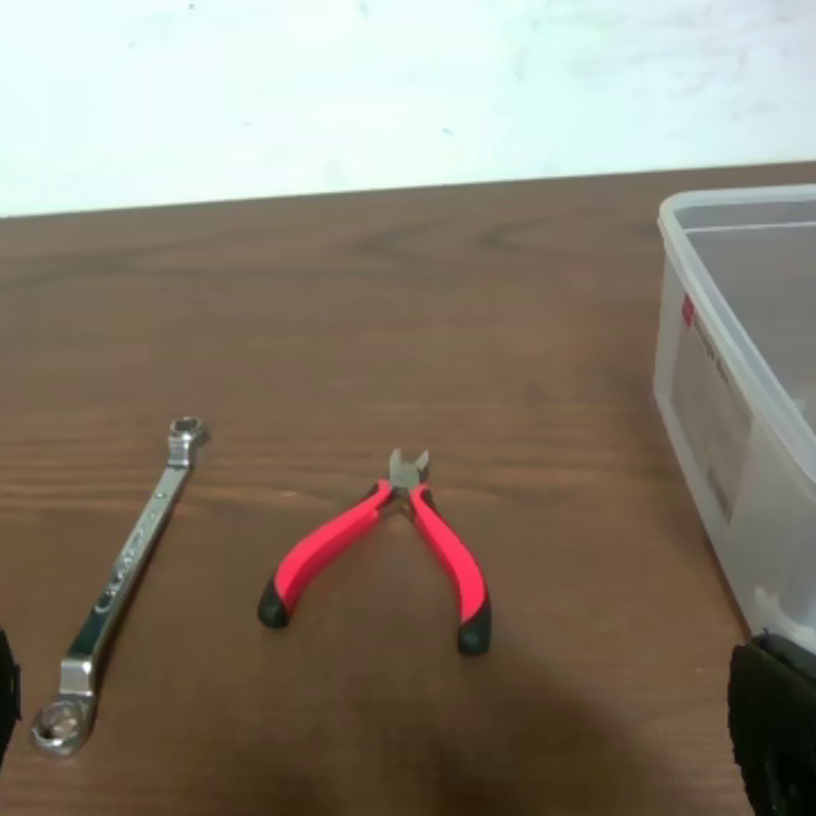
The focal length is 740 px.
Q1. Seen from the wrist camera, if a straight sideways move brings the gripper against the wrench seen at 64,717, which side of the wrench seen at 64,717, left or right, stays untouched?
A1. left

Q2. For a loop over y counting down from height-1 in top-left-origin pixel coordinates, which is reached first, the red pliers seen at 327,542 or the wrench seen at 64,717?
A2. the wrench

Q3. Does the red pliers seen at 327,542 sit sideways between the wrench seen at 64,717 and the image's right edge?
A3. yes

